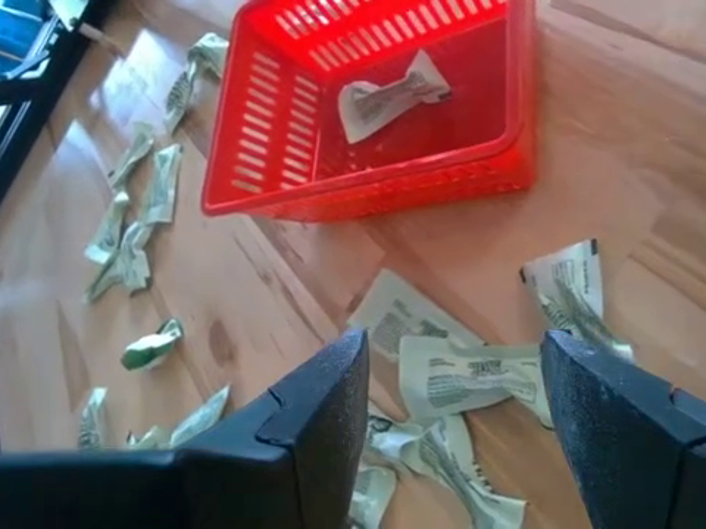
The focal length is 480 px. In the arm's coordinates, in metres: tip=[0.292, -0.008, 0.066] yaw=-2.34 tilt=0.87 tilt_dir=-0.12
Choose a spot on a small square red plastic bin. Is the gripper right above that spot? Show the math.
Small square red plastic bin: at (283, 52)
Where the gripper would land: (574, 369)
Error right in the picture ≈ -0.125 m
Error up in the picture ≈ 0.168 m
Picture right, in the arm's axes = (cos(yaw), sin(yaw)) = (cos(-2.34), sin(-2.34)) = (-0.696, -0.718)
Picture up, in the arm's axes = (-sin(yaw), cos(yaw)) = (0.718, -0.696)
Move = error right × picture right + error up × picture up = -0.125 × (-0.696, -0.718) + 0.168 × (0.718, -0.696) = (0.208, -0.027) m
New position = tip + move = (0.292, -0.008) + (0.208, -0.027) = (0.500, -0.035) m
Length of the move = √(0.208² + (-0.027)²) = 0.210 m
Lined up (within 0.02 m)? 0.210 ≥ 0.02, so no
